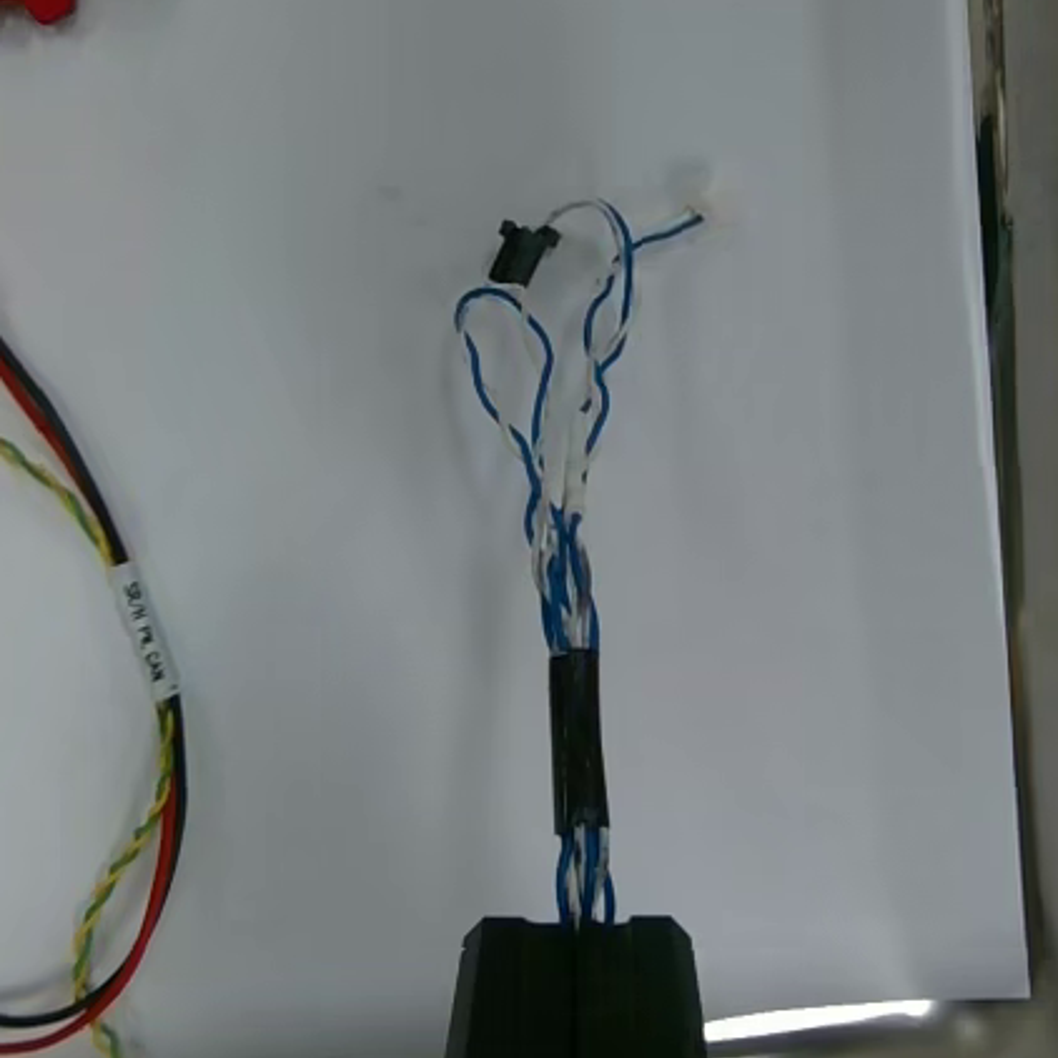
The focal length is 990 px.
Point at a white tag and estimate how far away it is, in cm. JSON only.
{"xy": [136, 607], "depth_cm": 16.7}
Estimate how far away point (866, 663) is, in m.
0.18
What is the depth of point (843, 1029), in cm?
18.8
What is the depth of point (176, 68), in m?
0.15
